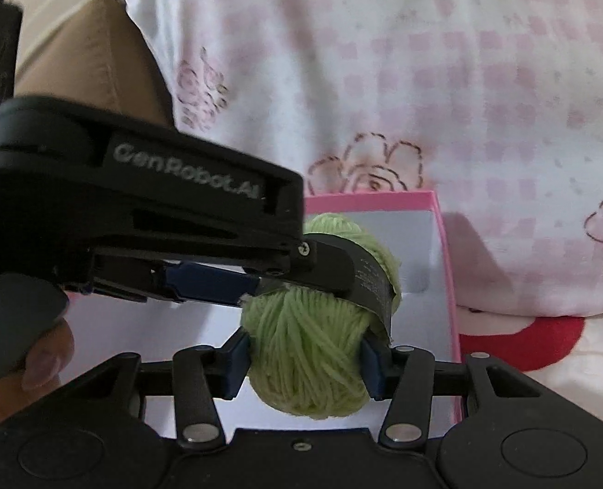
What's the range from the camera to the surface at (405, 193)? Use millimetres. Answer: 230 mm
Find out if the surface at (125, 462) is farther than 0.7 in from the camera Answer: yes
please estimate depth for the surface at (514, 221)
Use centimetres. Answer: 22.2 cm
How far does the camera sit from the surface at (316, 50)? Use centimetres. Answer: 23.3 cm
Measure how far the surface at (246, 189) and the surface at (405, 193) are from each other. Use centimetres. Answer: 17.4 cm
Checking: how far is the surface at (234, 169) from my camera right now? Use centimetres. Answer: 7.9 cm
